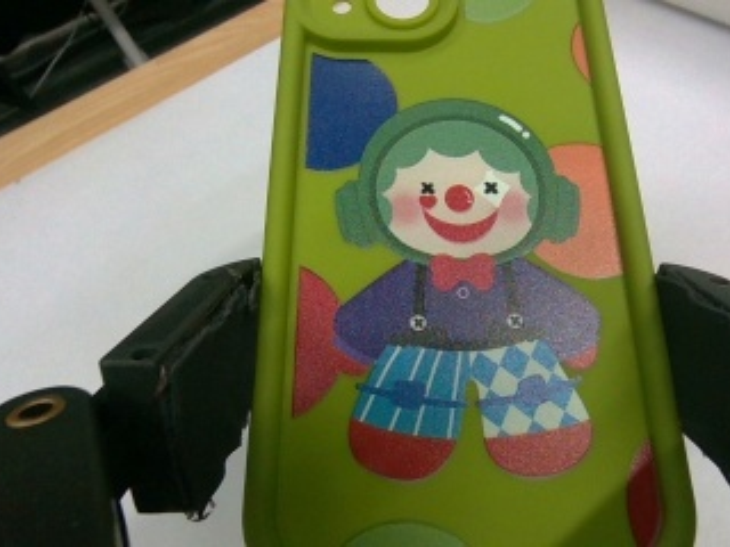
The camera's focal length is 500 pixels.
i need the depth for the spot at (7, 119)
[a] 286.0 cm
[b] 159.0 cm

b

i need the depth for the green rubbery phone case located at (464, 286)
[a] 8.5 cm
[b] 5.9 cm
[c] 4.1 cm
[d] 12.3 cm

a

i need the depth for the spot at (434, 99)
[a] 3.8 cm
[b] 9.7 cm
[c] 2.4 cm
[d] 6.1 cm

b

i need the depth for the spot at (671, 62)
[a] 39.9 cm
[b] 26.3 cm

b

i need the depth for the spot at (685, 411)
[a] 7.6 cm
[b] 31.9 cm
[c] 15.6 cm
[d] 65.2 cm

a

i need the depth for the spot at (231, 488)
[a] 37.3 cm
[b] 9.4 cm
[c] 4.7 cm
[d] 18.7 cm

d

